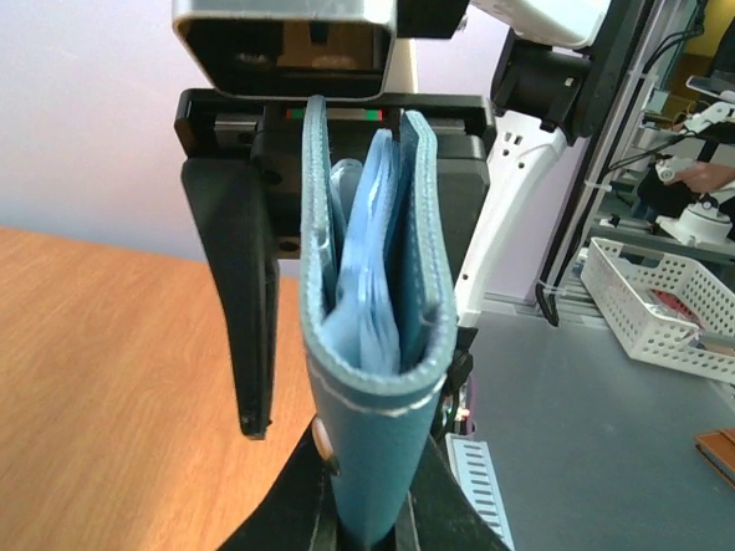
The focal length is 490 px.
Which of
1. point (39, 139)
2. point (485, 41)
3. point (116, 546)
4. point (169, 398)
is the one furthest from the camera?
point (39, 139)

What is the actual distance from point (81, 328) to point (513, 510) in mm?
508

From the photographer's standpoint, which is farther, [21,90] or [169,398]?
[21,90]

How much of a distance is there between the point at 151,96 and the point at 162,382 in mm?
401

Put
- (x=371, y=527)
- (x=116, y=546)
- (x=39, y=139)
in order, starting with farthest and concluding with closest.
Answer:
1. (x=39, y=139)
2. (x=116, y=546)
3. (x=371, y=527)

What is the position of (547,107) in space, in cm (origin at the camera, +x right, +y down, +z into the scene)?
(15.4, -14.4, 41.3)

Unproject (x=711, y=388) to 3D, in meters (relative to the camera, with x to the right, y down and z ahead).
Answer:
(0.497, 0.163, 0.703)

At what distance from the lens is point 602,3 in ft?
1.162

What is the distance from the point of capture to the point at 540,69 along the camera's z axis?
1.333 feet

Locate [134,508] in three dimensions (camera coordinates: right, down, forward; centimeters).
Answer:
(-18.9, 18.9, 39.5)

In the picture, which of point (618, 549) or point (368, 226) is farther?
point (618, 549)

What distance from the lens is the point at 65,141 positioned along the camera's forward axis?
27.35 inches

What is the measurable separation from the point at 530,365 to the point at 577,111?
1.231 ft

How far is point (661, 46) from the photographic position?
60.7cm

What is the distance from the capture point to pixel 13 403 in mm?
457

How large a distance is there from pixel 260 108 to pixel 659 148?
698mm

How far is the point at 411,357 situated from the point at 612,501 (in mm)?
548

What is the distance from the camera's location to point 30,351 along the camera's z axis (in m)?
0.517

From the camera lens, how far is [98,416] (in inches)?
18.25

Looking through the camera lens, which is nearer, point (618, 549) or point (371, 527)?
point (371, 527)

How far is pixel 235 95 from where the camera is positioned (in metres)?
0.120

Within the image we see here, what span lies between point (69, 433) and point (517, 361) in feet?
1.751

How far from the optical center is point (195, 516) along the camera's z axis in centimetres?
39.9
